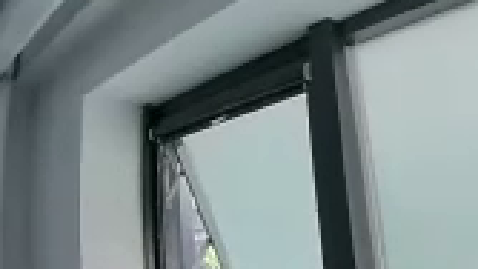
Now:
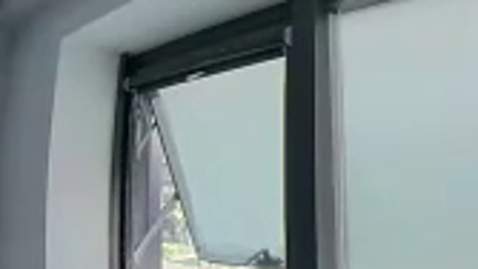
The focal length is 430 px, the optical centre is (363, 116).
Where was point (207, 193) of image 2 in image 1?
[240, 235]
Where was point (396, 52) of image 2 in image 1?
[416, 78]
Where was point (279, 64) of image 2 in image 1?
[300, 100]
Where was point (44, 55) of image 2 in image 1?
[67, 113]
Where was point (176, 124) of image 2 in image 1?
[203, 170]
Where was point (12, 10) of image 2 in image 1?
[32, 71]
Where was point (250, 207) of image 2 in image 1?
[284, 246]
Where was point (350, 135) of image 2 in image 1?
[379, 164]
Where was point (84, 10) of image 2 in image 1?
[103, 65]
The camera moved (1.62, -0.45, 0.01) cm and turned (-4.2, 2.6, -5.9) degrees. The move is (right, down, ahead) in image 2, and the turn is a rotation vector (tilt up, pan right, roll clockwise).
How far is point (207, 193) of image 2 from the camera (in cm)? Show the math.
Match in image 1: (240, 235)
Lens distortion: too large to triangulate
Depth ≈ 158.0 cm
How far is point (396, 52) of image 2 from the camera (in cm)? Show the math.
Match in image 1: (416, 78)
Lens distortion: small
With the camera's turn undone = (416, 78) rotated by (4.2, -2.6, 5.9) degrees = (402, 51)
Disparity in x = 402 − 396 = 6 px, too small to triangulate
Depth ≈ 108.9 cm
